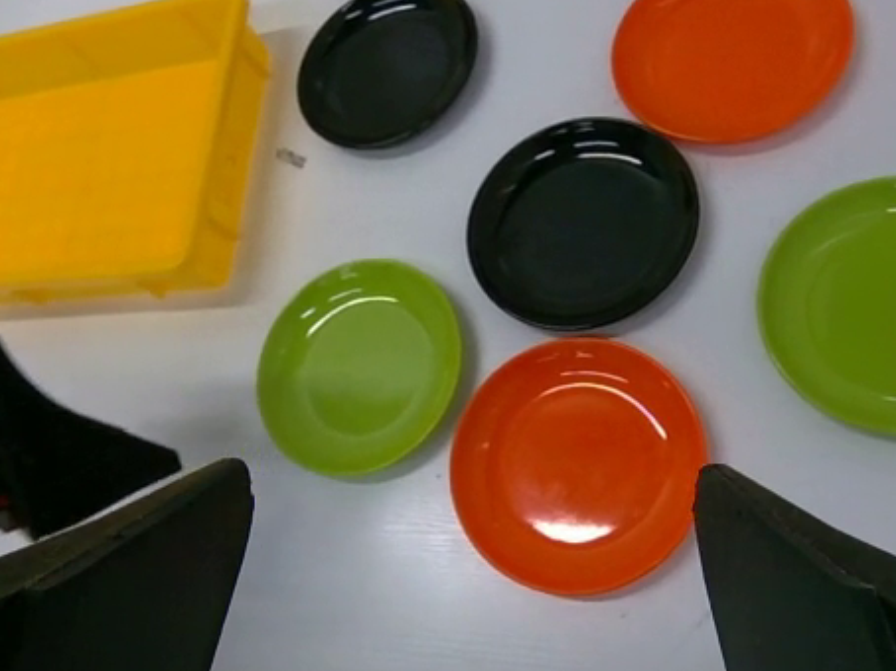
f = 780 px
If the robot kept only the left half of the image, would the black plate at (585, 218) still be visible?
no
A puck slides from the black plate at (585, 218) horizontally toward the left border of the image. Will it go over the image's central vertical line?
yes
